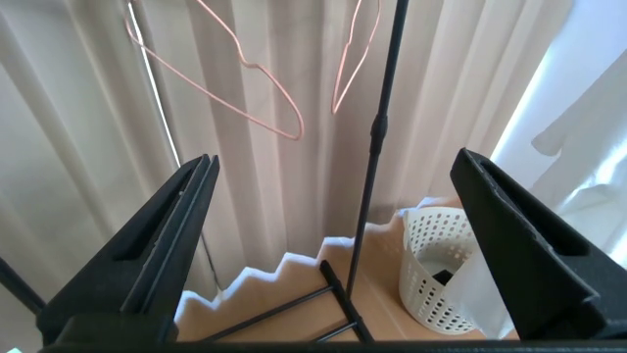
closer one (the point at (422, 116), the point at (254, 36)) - The point at (254, 36).
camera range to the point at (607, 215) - 18.0 inches.
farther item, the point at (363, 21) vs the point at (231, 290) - The point at (231, 290).
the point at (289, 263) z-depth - 55.4 inches.
